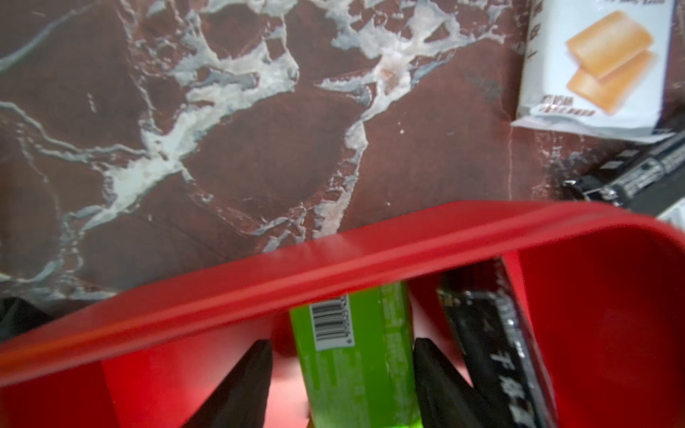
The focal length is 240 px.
**Where does the red storage box seen at column 607, row 256 sit laterally compared with the fingertips in cm?**
Right: 6.8 cm

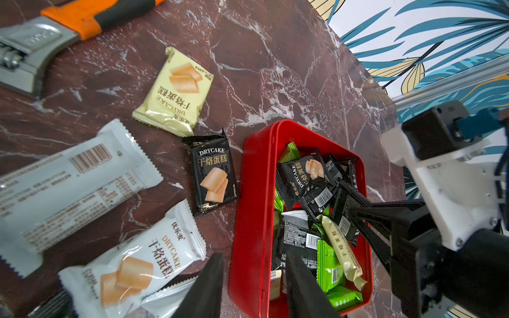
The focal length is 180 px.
**Where does the barcode-up black packet seen at column 349, row 197 sit laterally compared with the fingertips in cm?**
Right: 12.8 cm

